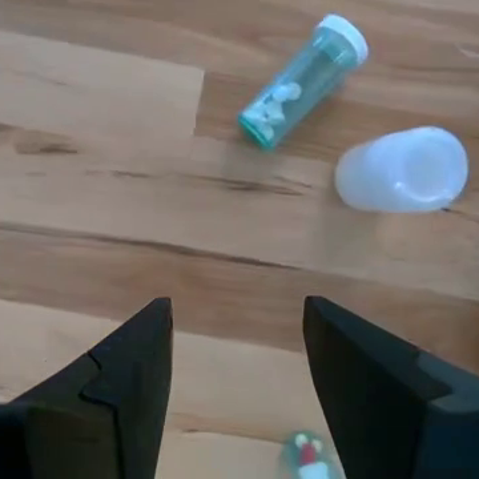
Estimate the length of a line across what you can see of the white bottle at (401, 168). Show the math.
Actual size: about 3.1 cm
Opposite edges: (401, 131), (401, 212)
Apparent size = 212 - 131 = 81 px
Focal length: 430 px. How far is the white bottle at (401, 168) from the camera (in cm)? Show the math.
Depth = focal length * actual size / apparent size = 430 * 3.1 / 81 = 16.5 cm
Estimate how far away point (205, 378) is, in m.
0.230
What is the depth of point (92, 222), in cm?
21.9
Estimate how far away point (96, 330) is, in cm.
22.5
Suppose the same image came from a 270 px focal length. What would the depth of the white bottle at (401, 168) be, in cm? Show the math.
Depth = focal length * actual size / apparent size = 270 * 3.1 / 81 = 10.3 cm
